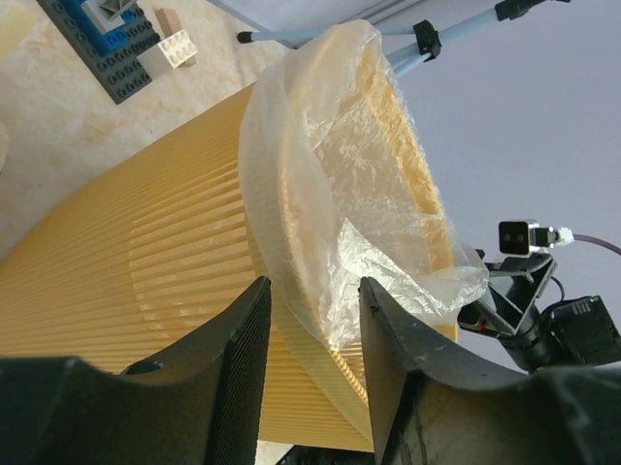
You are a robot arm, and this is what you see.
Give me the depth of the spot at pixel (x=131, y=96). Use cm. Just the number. 49.7
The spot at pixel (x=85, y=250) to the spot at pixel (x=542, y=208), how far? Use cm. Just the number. 79.4
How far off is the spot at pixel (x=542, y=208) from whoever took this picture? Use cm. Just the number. 78.9
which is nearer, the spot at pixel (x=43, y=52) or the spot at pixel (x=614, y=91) spot at pixel (x=43, y=52)
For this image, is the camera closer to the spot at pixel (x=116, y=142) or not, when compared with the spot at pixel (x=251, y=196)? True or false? False
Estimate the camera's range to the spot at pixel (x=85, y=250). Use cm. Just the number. 24.1
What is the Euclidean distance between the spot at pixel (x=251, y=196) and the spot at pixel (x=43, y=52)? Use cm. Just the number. 39.1
